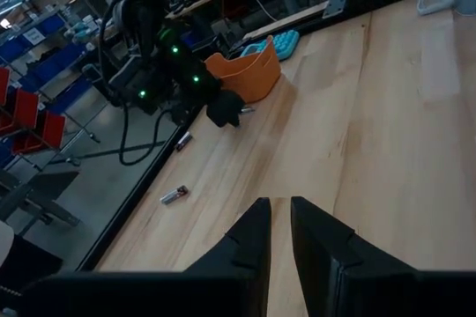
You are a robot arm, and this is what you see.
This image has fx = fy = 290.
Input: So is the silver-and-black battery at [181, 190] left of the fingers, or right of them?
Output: left
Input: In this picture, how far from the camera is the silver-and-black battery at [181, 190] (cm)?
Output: 49.1
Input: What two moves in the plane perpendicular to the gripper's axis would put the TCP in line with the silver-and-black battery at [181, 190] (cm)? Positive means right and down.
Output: [-13.1, 16.0]
